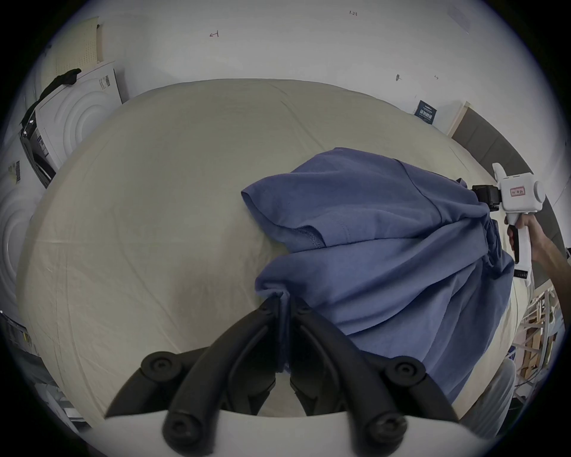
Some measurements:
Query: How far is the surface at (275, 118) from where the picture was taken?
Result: 0.256 meters
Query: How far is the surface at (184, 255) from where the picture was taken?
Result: 0.119 meters
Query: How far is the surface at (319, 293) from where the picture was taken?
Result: 0.112 meters
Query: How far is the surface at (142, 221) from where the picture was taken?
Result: 0.129 meters
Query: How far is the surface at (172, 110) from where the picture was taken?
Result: 0.282 meters
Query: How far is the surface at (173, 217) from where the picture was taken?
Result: 0.135 meters
